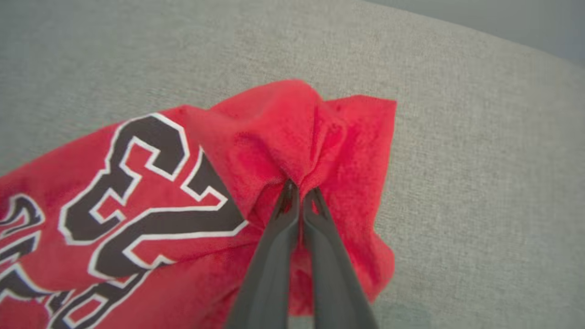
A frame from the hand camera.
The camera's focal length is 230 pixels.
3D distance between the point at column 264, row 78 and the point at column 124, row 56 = 10.3 centimetres
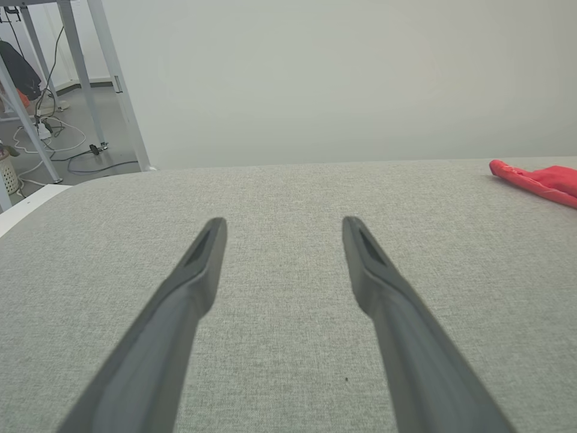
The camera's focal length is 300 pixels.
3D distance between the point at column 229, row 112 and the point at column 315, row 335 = 52.9 centimetres
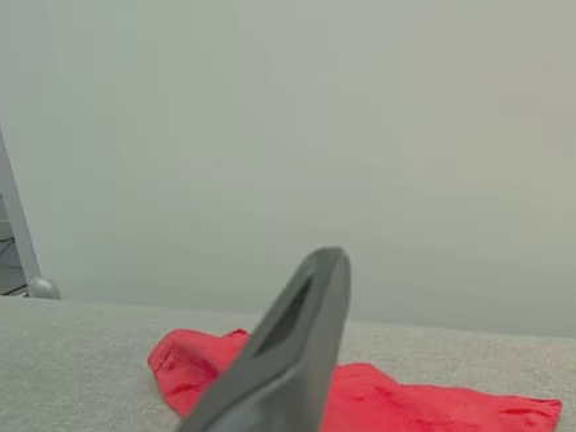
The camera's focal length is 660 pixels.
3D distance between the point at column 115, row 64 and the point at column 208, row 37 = 12.5 centimetres
